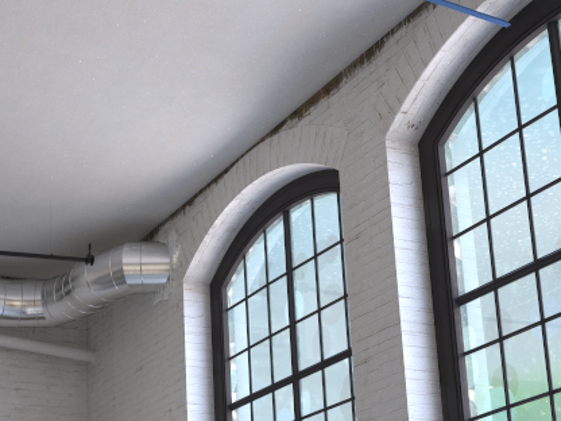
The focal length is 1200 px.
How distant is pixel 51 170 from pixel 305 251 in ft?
7.16

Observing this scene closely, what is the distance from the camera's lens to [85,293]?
1067 centimetres

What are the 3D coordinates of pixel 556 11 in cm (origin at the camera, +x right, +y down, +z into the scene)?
(154, -110, 698)

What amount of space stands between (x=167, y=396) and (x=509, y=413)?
406 cm

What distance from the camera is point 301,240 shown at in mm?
9207

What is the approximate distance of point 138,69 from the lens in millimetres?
8217

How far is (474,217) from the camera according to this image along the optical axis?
7.42 meters

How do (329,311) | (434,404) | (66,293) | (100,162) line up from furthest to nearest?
(66,293) → (100,162) → (329,311) → (434,404)

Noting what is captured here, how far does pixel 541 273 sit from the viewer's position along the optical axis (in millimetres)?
6813

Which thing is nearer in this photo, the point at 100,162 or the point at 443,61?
the point at 443,61

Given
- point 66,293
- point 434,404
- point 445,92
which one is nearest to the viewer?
point 434,404

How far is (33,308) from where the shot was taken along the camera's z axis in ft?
36.6

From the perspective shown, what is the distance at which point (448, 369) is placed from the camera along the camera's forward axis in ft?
23.9

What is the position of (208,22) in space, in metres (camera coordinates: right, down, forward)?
(-0.46, -1.18, 7.72)

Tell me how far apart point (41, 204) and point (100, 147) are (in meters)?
1.24

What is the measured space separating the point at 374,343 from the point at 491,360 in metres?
0.83

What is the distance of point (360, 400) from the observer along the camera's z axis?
760cm

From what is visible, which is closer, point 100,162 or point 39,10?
point 39,10

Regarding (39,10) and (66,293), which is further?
(66,293)

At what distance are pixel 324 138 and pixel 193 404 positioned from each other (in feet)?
8.88

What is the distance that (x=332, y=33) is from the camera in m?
7.94

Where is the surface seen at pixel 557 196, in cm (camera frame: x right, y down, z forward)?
(154, -7, 680)

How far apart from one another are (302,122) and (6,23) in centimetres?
230
